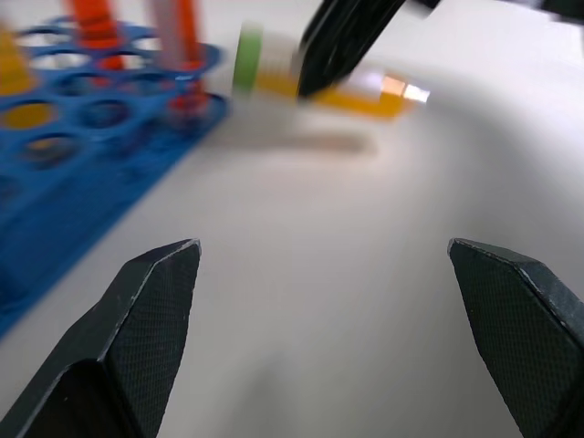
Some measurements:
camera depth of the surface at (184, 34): 216 mm
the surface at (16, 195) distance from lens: 148 mm
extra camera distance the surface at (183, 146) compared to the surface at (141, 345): 174 mm
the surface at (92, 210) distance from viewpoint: 177 mm
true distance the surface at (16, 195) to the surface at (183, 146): 107 mm
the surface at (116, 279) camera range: 70 mm
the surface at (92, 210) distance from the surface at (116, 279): 126 mm
